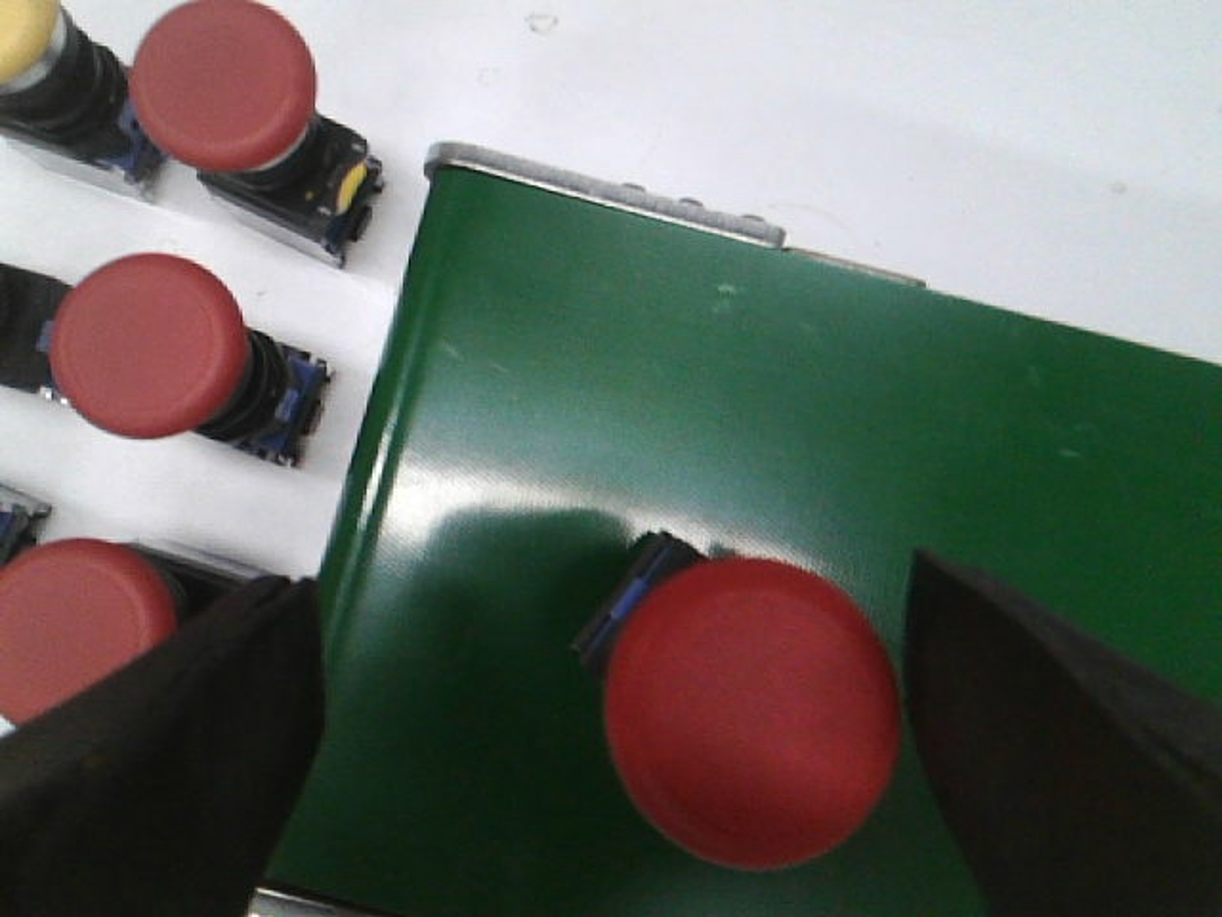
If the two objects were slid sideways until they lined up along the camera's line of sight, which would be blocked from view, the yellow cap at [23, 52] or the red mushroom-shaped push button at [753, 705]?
the yellow cap
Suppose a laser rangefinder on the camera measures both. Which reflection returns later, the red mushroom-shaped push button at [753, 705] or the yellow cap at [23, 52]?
the yellow cap
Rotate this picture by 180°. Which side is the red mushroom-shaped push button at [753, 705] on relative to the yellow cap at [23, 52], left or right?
left
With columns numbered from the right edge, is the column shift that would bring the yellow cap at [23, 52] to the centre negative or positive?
negative
